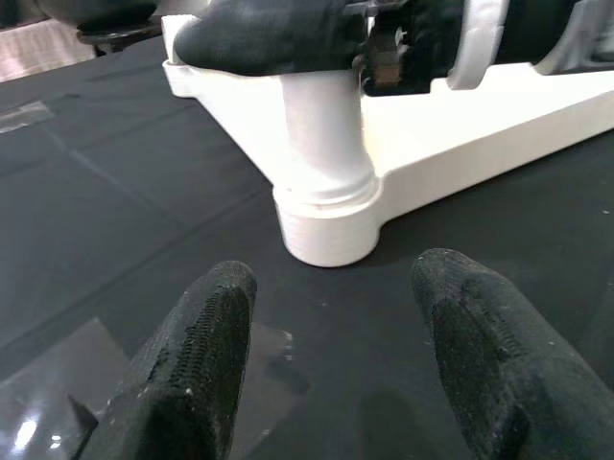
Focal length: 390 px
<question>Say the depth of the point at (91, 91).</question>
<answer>49.8 centimeters.</answer>
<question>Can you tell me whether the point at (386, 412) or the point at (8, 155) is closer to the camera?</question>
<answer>The point at (386, 412).</answer>
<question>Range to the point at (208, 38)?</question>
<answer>14.5 centimeters.</answer>
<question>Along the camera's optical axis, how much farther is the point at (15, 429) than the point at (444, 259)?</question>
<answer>7.7 centimeters.</answer>
